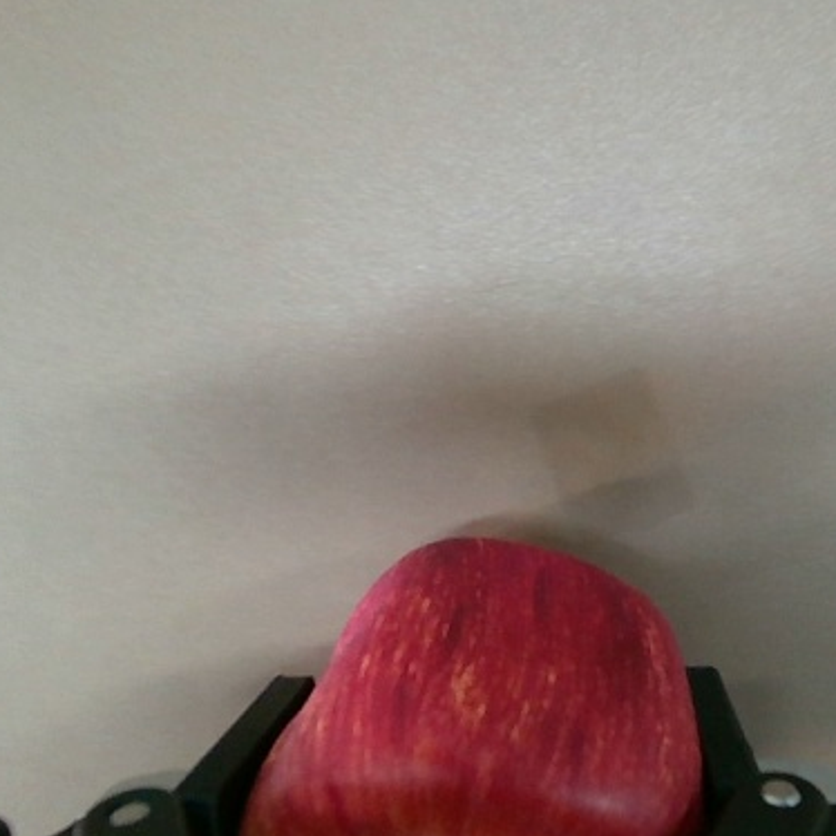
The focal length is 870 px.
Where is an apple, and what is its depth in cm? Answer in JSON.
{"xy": [490, 749], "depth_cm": 10.0}
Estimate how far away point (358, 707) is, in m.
0.104
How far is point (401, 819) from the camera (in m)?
0.097
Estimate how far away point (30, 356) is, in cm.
15.6
